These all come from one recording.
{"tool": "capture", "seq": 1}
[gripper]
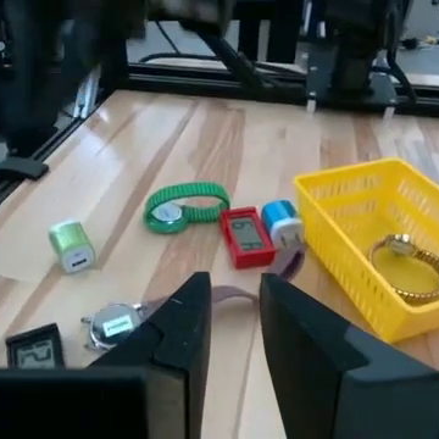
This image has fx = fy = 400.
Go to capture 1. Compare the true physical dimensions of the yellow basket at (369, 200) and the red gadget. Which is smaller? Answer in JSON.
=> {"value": "red gadget"}
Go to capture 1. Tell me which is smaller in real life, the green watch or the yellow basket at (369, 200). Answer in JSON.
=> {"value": "green watch"}
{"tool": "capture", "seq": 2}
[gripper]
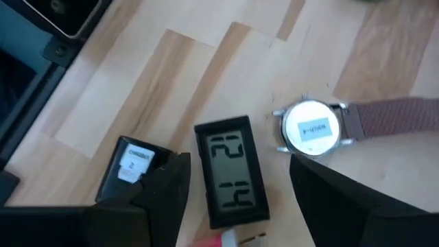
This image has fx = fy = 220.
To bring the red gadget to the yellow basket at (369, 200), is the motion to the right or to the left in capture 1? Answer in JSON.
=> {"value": "right"}
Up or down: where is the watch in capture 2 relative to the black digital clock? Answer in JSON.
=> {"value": "up"}
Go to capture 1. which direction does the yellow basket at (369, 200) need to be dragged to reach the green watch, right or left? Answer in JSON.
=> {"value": "left"}
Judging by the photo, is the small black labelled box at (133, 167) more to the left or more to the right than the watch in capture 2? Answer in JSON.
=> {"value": "left"}
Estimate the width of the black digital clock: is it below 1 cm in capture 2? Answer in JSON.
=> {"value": false}
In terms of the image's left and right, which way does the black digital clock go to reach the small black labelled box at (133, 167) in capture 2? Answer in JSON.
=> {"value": "left"}
